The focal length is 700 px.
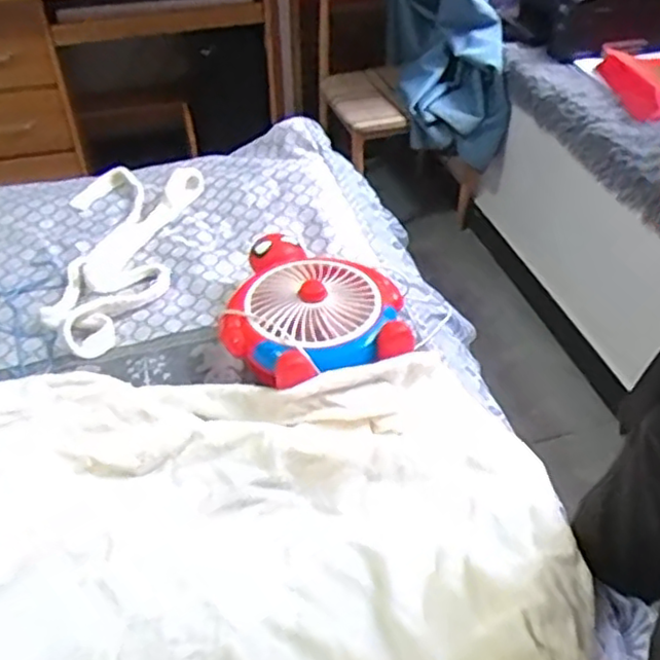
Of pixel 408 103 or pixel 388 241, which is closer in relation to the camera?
pixel 388 241

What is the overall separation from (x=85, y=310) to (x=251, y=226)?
1.146 feet

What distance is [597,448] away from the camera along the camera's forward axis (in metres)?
1.518

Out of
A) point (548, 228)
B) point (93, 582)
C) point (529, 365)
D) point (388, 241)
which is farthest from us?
point (548, 228)

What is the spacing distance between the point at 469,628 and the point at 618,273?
141.7cm

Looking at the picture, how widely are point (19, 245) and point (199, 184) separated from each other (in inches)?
13.86

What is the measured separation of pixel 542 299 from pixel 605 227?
0.249m

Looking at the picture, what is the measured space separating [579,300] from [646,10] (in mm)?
746

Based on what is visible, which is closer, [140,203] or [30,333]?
[30,333]

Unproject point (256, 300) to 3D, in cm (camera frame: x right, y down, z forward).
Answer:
(-10.1, -4.0, 97.2)

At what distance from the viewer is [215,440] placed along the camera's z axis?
34.08 inches

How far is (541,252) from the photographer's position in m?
2.004

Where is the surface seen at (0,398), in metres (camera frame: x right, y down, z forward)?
(-0.409, 0.085, 0.875)

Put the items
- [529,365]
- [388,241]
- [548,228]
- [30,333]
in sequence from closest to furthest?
[30,333] < [388,241] < [529,365] < [548,228]

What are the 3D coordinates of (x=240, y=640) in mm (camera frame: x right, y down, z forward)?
(-91, 314, 712)

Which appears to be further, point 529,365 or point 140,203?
point 529,365

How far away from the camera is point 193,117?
2092 mm

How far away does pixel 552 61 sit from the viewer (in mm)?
1751

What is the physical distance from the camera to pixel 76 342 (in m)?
1.055

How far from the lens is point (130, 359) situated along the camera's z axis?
103.6 centimetres

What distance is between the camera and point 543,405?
168.8 cm

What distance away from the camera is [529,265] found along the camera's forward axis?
203.1cm

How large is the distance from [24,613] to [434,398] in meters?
0.561
